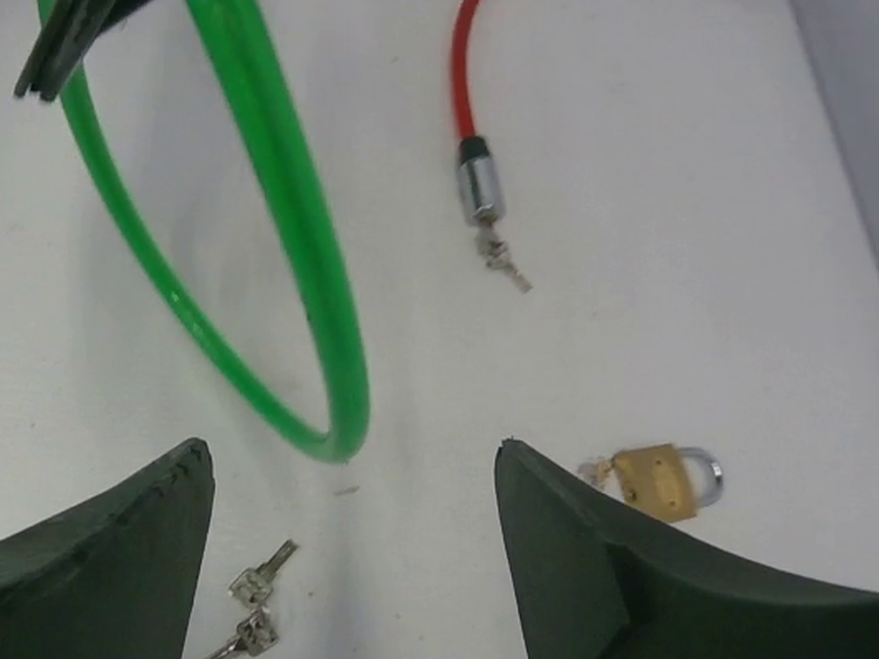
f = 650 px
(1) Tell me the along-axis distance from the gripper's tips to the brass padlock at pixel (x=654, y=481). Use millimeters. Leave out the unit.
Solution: 120
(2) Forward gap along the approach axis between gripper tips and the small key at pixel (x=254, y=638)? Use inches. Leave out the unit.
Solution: 0.8
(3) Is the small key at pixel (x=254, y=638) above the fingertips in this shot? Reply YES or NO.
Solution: NO
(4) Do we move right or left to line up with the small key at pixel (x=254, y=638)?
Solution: left
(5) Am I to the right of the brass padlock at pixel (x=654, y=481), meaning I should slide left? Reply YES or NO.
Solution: NO
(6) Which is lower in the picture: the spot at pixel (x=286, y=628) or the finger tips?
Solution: the spot at pixel (x=286, y=628)
